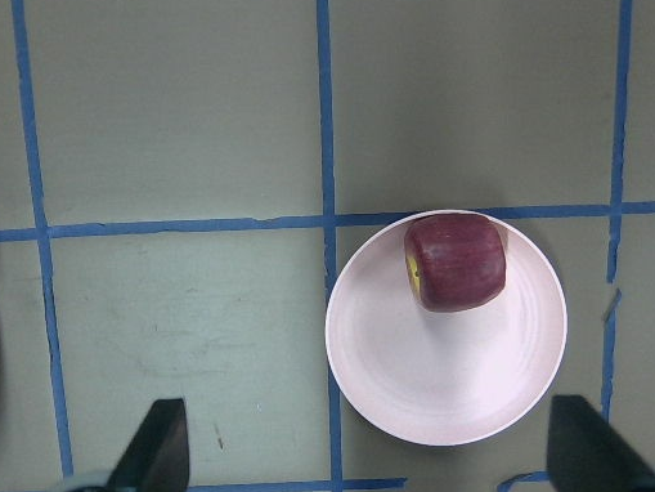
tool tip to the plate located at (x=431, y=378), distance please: 37.9 cm in a straight line.
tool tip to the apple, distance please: 28.9 cm in a straight line.
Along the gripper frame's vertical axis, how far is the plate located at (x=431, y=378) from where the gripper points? It's 13.1 cm down.
